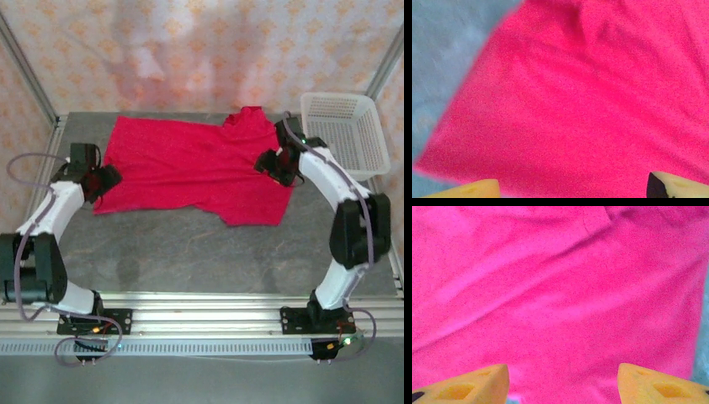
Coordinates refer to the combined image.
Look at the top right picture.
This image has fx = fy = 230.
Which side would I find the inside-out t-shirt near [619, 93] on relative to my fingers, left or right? right
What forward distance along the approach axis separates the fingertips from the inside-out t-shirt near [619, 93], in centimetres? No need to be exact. about 13 cm
